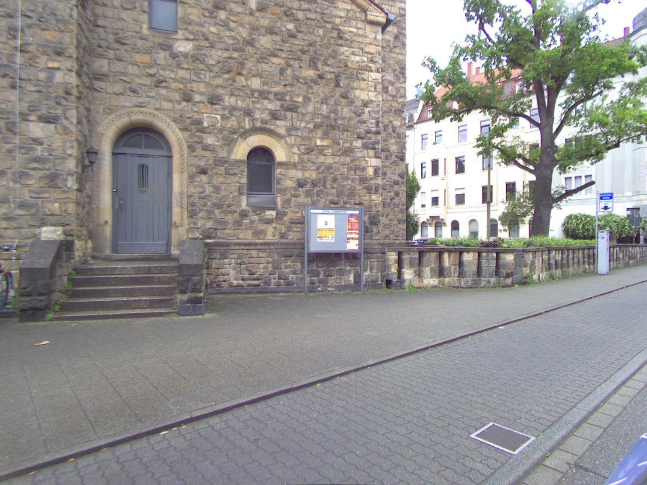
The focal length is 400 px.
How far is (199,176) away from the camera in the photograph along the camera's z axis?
903 cm

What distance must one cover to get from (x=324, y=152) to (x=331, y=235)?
1.99 metres

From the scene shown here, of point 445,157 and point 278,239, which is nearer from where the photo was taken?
point 278,239

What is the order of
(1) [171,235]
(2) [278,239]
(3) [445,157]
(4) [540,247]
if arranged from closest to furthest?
(1) [171,235]
(2) [278,239]
(4) [540,247]
(3) [445,157]

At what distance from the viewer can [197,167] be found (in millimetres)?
8988

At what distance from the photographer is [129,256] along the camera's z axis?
869 centimetres

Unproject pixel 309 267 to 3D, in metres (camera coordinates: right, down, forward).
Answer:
(-0.34, 0.58, 9.64)

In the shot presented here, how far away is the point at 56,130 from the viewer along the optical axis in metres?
7.36

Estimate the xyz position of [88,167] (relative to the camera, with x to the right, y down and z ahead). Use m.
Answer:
(-4.71, -1.44, 8.15)

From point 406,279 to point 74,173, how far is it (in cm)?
762

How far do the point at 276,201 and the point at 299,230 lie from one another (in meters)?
0.87

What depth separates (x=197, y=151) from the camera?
9.02 m

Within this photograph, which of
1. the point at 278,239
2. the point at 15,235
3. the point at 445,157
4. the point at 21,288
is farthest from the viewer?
the point at 445,157

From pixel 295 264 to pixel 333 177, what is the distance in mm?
2273

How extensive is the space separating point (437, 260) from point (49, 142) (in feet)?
29.2

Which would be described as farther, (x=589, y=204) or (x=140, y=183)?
(x=589, y=204)

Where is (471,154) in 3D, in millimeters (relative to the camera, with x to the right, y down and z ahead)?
(17031, -9669, 45585)

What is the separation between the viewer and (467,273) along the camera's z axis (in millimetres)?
10833

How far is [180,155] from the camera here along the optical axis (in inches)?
352

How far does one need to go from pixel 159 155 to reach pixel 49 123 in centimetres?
215

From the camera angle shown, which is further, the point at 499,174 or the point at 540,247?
the point at 499,174

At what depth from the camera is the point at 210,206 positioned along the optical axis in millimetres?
9117

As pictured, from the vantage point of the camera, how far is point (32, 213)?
7.27 m
